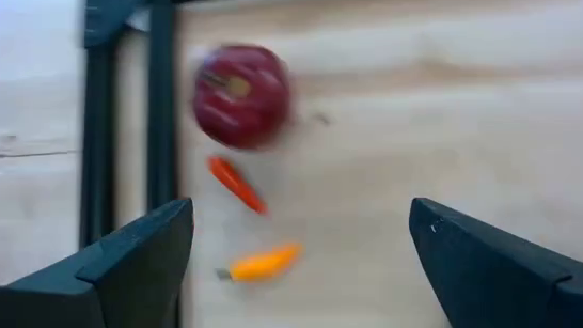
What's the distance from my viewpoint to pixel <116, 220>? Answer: 0.273 m or so.
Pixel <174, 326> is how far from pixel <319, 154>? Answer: Best guess: 0.171 m.
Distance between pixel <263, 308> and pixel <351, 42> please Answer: Best guess: 0.216 m.
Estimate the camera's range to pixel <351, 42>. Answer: 0.275 m.
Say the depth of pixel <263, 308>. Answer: The depth is 0.258 m.
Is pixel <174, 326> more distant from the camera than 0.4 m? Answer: No
